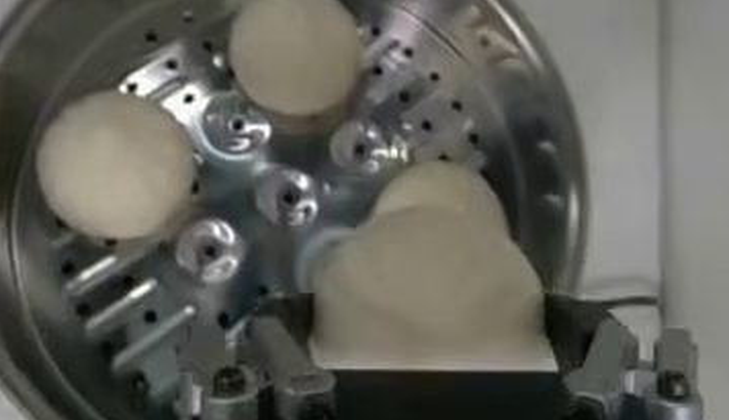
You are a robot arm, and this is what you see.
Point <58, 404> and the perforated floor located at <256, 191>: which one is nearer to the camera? Point <58, 404> is in front.
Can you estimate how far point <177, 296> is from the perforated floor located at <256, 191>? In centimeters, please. Just about 7 centimeters.
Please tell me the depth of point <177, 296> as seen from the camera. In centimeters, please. Close to 37 centimeters.
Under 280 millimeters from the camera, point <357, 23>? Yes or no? no
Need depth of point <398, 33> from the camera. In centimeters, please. About 41 centimeters.
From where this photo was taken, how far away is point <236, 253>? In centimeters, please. Roughly 38 centimeters from the viewpoint.
